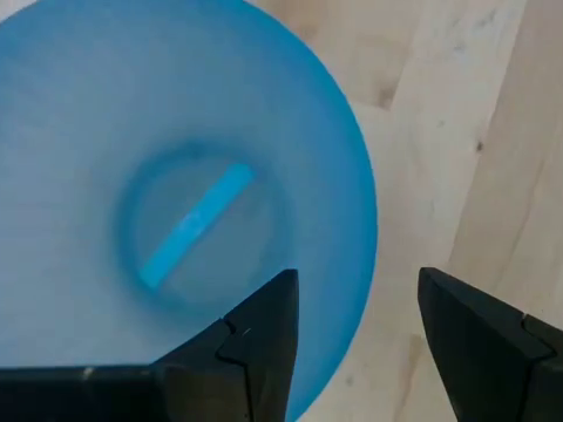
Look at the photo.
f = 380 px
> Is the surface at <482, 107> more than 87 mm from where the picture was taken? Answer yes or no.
yes
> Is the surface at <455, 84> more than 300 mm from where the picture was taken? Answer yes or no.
no
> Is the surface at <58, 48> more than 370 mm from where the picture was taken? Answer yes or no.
no
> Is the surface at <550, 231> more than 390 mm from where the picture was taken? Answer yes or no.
no
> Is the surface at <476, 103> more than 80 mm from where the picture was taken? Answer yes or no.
yes
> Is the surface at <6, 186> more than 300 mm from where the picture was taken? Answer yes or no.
no
